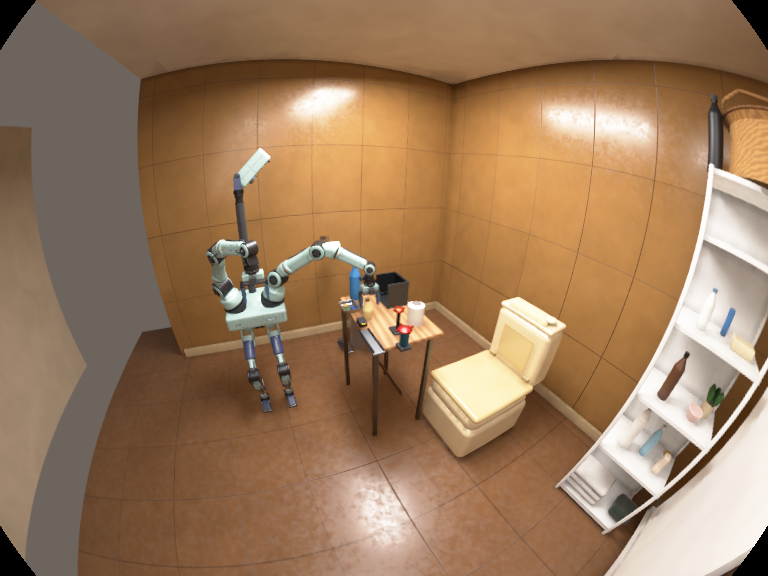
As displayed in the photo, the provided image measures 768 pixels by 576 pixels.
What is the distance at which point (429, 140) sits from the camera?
7.820 feet

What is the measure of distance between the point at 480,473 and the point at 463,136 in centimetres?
280.6

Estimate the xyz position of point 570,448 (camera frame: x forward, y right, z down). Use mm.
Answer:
(1386, 1335, 1149)

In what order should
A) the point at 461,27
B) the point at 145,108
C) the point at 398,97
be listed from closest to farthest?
the point at 461,27 → the point at 145,108 → the point at 398,97

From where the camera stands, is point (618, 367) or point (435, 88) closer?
point (618, 367)

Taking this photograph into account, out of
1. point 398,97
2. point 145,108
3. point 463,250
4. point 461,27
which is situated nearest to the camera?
point 461,27

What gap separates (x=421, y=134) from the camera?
232.4 centimetres

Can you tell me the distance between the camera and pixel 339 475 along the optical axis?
133.9cm

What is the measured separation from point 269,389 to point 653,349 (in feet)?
9.004

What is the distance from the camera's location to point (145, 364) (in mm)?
1921

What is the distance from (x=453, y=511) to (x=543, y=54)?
2.917 meters

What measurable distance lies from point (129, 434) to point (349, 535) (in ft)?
5.871

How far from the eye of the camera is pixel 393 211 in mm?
2546

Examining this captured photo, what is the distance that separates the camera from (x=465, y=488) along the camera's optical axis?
4.105 feet

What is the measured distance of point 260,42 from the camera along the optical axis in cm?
118.1

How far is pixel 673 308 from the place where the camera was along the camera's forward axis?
91.5 cm

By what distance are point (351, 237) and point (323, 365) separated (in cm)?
118.2

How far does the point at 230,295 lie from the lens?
1419 millimetres

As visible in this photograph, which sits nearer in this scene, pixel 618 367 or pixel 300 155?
pixel 618 367

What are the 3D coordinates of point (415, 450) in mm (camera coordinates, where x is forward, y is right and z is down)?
(1527, 202, 1044)

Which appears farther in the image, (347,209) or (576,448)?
(347,209)

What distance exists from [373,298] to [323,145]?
1356 mm

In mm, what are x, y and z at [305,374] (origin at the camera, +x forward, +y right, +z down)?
(2144, -659, 726)
